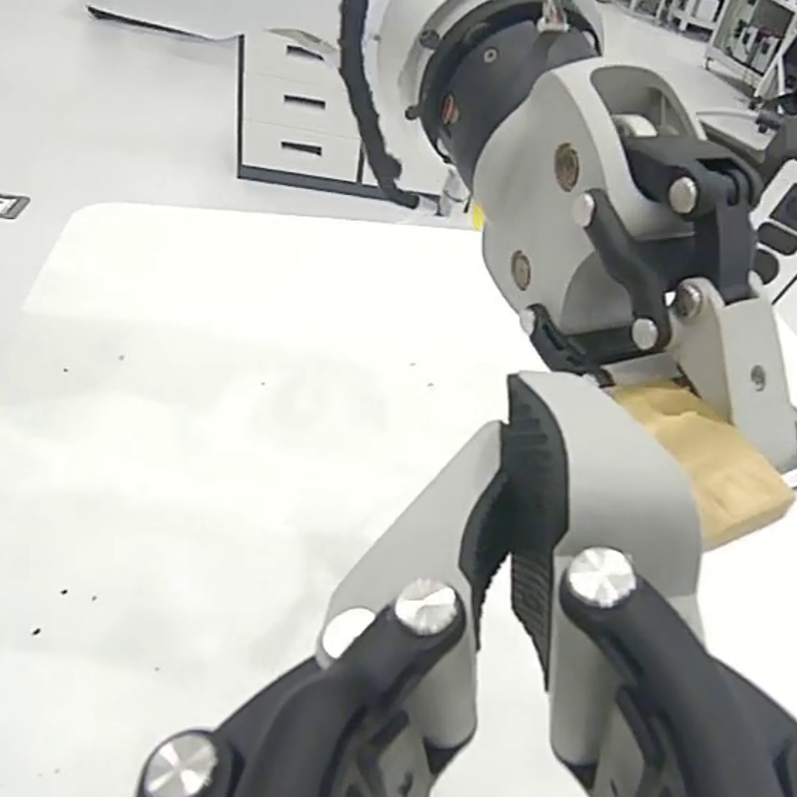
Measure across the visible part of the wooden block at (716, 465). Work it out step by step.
True size: about 4.0 cm
Endpoints: (665, 381), (755, 530)
Apparent size = sqrt((755 - 665)^2 + (530 - 381)^2) = 174 px
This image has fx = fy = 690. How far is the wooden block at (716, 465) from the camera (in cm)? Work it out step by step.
Depth = focal length * true size / apparent size = 690 * 4.0 / 174 = 15.9 cm
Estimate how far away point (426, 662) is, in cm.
8.0
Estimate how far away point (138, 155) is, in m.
2.136
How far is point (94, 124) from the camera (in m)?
2.250
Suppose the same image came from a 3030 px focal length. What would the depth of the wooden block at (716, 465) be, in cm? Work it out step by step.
Depth = focal length * true size / apparent size = 3030 * 4.0 / 174 = 69.7 cm
